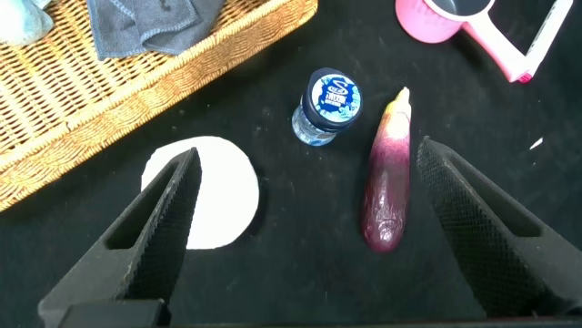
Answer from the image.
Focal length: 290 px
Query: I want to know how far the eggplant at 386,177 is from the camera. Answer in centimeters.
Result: About 27 cm.
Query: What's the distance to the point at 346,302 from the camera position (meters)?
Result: About 0.28 m.
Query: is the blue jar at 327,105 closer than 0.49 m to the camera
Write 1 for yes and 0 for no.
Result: 1
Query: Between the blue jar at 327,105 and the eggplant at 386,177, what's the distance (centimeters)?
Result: About 9 cm.
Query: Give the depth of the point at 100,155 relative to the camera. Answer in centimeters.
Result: About 28 cm.
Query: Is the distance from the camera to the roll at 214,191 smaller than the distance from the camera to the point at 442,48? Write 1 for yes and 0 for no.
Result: 1
